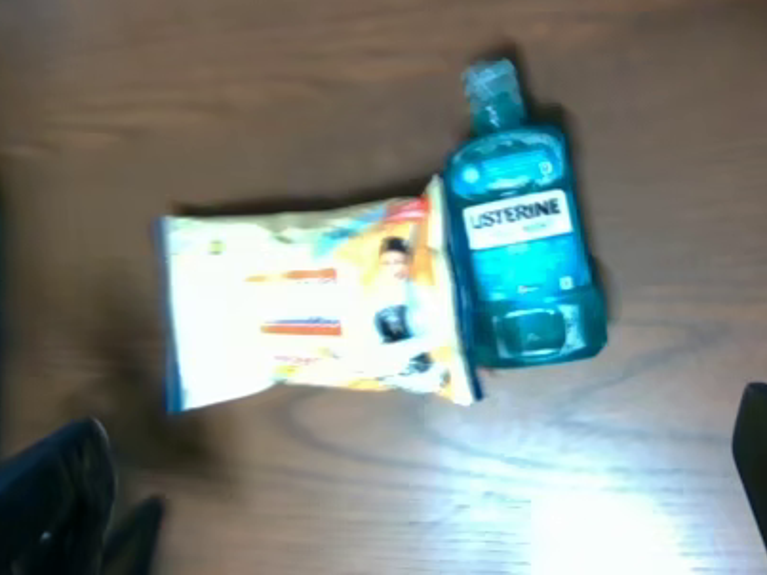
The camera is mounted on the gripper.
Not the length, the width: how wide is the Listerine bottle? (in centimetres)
7.1
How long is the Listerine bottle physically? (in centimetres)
17.1
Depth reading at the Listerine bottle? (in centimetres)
34.0
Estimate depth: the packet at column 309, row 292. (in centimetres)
37.1
